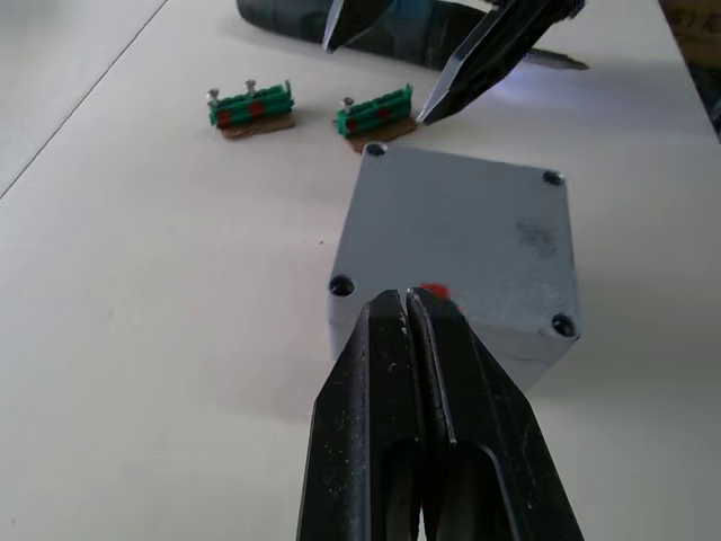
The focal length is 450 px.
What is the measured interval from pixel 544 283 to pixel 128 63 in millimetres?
302

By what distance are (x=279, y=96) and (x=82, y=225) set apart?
126 mm

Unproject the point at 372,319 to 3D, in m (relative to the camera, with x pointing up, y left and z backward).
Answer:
(-0.009, -0.002, -0.077)

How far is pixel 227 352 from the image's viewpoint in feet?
0.59

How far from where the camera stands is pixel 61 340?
7.17 inches

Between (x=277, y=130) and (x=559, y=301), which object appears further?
(x=277, y=130)

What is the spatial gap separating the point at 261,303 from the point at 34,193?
0.469 feet

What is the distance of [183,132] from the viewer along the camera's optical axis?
258mm

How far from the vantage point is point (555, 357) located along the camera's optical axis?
13.5 centimetres

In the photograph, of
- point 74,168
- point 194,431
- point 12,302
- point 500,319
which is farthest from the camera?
point 74,168

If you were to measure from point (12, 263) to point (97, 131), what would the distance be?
0.10 meters

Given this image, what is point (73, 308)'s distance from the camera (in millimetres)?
191

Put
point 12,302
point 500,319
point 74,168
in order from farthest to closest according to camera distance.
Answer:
1. point 74,168
2. point 12,302
3. point 500,319

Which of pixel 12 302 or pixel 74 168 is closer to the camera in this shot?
pixel 12 302

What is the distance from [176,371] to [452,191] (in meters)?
0.13

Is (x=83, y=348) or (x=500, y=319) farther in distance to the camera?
(x=83, y=348)

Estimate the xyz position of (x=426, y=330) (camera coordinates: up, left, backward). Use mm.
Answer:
(-10, -11, -75)

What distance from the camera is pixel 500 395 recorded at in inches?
2.53

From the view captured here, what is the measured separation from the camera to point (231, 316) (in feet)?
0.63

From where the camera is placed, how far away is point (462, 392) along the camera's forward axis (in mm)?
63

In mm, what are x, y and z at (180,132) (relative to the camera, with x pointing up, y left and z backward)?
(80, 106, -258)

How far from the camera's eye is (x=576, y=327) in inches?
5.05

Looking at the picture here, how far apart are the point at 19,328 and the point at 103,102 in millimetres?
157
